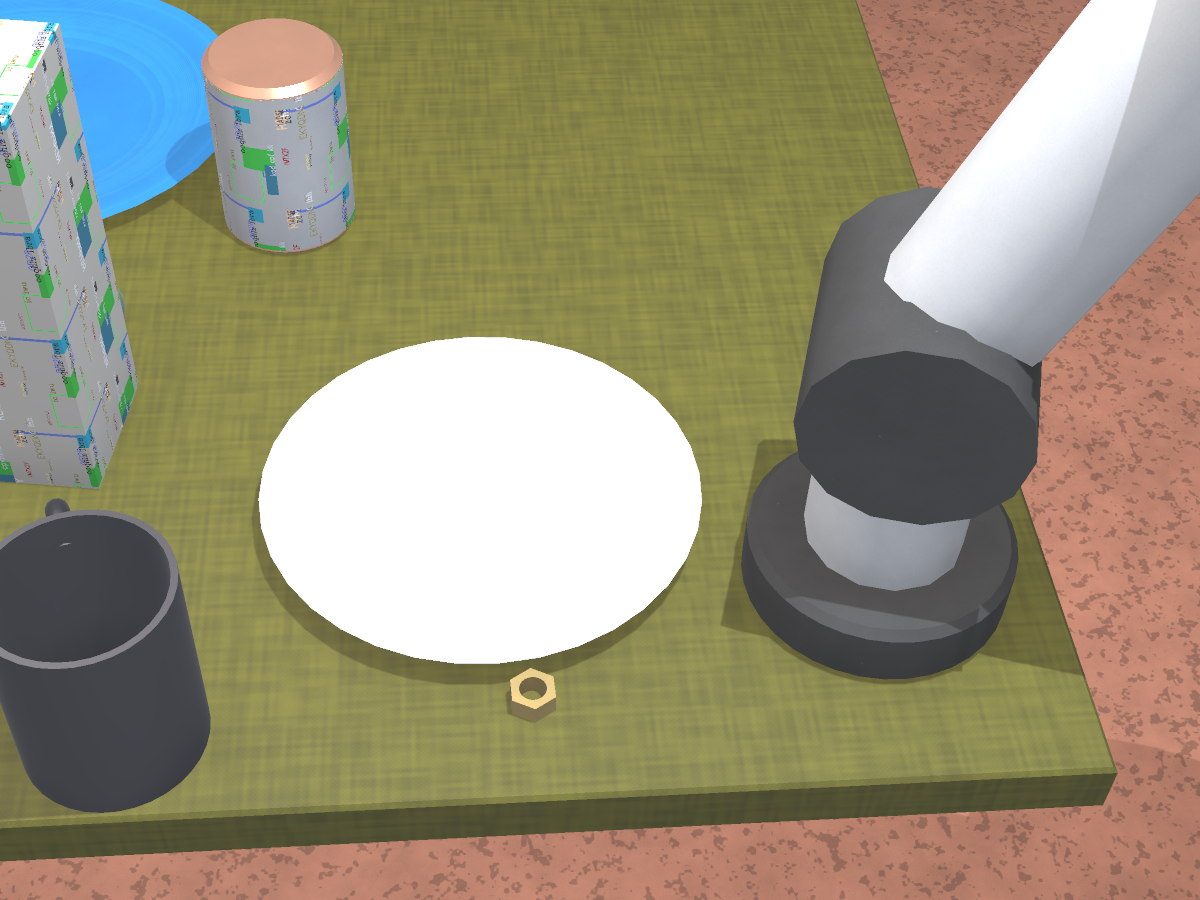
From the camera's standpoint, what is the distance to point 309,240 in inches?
37.59

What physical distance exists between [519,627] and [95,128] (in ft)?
1.52

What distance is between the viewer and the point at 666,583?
0.79m

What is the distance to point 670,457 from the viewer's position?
2.768 ft

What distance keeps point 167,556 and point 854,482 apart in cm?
27.7

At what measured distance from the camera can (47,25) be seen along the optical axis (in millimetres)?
728

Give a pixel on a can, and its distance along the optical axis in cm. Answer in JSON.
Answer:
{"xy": [280, 134], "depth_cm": 90.0}

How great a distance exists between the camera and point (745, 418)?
0.89 m

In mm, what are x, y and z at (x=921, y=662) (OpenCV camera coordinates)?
(143, 95, 761)

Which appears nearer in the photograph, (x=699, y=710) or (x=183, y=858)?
(x=699, y=710)

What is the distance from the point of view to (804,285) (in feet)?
3.15

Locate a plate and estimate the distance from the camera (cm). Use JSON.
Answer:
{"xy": [480, 500], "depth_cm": 83.3}

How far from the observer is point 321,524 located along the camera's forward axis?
0.81 meters

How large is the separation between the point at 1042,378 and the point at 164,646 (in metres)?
1.32

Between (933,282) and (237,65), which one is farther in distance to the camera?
(237,65)

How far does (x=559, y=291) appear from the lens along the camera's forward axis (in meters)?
0.95

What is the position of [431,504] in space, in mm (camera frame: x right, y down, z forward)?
(-82, 26, 830)

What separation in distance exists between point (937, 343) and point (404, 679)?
28.3 cm
